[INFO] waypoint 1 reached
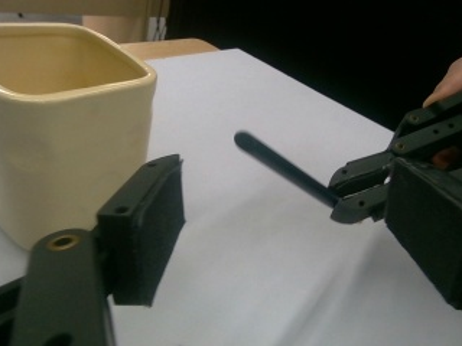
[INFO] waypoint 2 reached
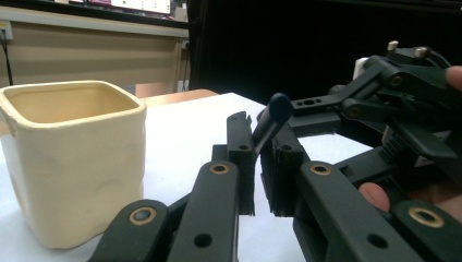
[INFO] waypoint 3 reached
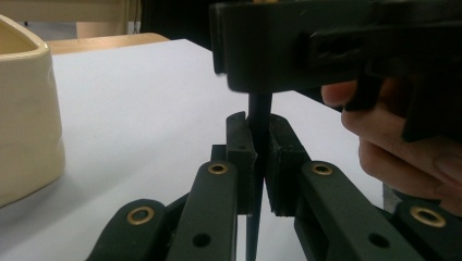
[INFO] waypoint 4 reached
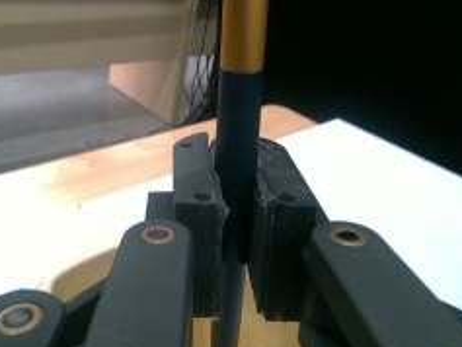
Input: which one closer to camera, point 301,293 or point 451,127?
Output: Point 301,293.
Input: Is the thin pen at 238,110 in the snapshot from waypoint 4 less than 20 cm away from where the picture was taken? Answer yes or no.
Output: Yes.
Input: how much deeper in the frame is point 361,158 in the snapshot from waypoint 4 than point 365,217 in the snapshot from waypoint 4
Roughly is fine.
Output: Approx. 10 cm.
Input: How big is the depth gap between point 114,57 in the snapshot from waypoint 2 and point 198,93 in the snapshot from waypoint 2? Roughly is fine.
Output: Approx. 86 cm.
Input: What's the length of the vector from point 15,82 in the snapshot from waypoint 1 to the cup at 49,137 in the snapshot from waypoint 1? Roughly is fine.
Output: Approx. 8 cm.
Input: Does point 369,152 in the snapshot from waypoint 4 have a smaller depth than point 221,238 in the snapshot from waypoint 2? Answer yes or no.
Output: No.
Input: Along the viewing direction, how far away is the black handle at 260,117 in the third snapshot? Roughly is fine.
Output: Approx. 9 cm.
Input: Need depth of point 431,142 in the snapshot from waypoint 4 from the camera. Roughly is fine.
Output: Approx. 113 cm.
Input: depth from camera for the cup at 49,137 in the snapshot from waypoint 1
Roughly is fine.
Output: Approx. 15 cm.
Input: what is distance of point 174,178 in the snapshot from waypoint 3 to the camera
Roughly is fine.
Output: Approx. 23 cm.
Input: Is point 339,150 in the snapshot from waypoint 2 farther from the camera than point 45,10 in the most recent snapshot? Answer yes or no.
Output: No.
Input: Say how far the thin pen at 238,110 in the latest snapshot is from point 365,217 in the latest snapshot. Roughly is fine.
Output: Approx. 34 cm.
